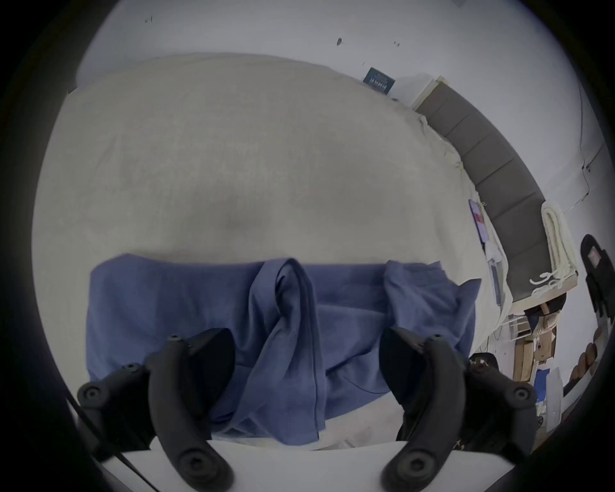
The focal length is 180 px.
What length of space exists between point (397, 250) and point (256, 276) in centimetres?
19.5

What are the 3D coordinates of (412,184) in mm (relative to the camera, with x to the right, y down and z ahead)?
(217, -130, 325)

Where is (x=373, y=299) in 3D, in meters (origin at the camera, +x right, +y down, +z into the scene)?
(0.072, 0.058, 0.186)

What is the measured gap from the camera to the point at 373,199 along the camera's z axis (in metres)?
0.256

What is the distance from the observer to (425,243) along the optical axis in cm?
27.2

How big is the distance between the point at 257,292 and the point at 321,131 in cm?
28.0

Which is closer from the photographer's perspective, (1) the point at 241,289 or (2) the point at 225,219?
(1) the point at 241,289

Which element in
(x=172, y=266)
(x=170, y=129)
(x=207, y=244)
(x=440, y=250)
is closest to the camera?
(x=172, y=266)

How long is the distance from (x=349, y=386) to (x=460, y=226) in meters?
0.454

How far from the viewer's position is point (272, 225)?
0.596ft

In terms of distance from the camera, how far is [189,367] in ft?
0.169

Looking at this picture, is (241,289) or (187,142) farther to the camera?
(187,142)

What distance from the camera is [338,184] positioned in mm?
238

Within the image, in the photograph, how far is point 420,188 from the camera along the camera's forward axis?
1.094ft

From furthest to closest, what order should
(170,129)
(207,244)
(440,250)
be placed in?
1. (440,250)
2. (170,129)
3. (207,244)

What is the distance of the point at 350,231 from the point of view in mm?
217

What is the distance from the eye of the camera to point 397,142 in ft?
1.261

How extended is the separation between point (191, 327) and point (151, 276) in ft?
0.189

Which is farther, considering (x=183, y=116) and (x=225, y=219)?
(x=183, y=116)

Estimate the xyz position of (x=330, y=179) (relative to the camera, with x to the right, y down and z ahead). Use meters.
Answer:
(0.031, -0.092, 0.236)

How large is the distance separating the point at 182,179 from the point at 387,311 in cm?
27.0

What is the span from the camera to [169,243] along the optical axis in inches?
5.36

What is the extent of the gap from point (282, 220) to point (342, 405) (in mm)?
198
